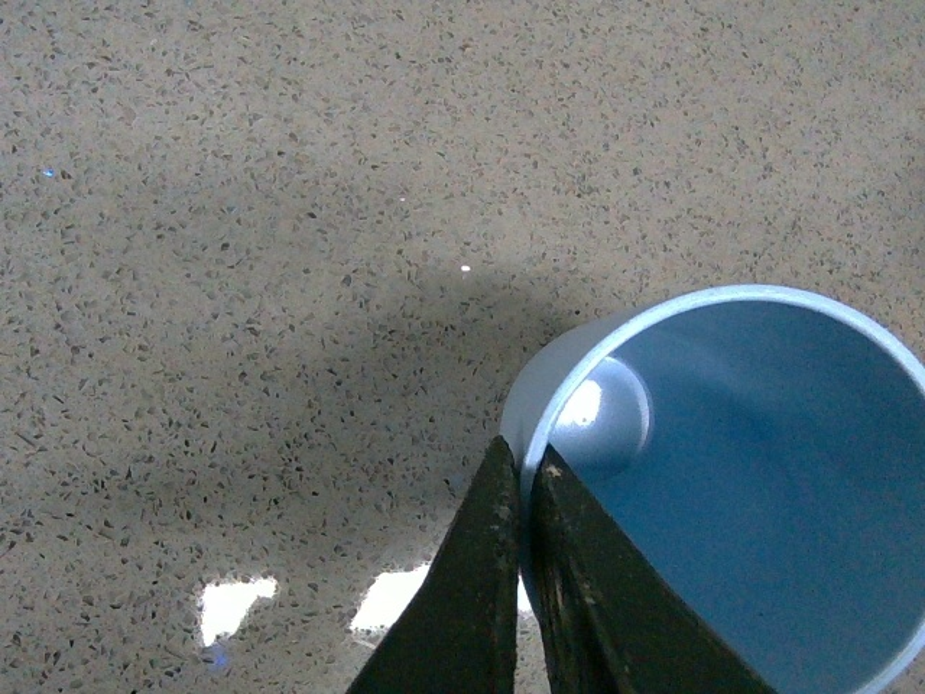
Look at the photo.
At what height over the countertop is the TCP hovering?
9.1 cm.

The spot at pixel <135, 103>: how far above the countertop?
0.0 cm.

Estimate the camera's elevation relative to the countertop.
19.0 cm.

